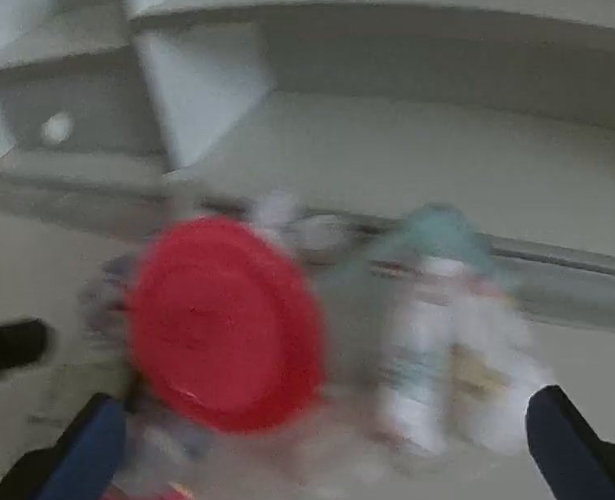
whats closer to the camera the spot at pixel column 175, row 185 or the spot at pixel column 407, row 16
the spot at pixel column 407, row 16
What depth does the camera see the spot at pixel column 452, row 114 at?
about 40.6 cm
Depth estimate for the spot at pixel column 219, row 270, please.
about 20.0 cm
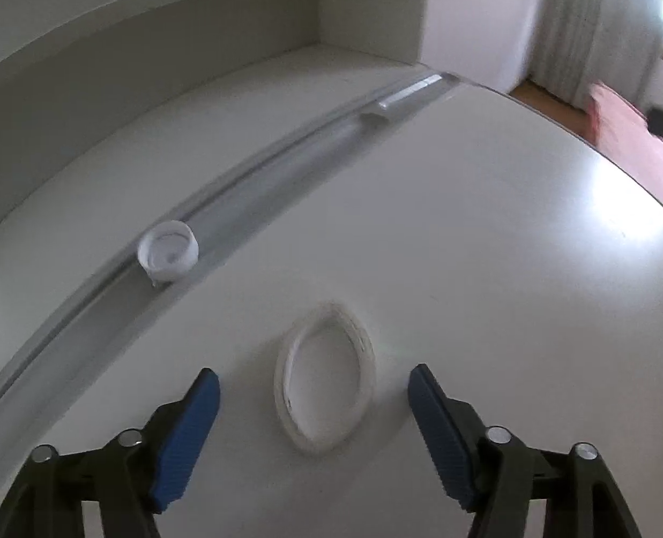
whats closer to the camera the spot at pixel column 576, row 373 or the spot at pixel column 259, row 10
the spot at pixel column 576, row 373
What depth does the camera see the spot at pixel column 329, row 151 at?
about 20.6 cm
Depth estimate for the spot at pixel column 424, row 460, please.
about 10.3 cm
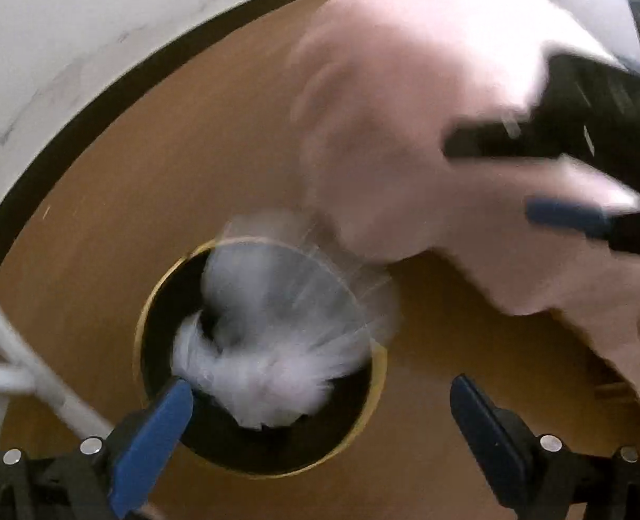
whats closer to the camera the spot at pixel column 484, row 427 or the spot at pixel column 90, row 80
the spot at pixel column 484, row 427
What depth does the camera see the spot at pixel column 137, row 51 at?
about 53.4 cm
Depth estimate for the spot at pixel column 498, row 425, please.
about 7.2 cm
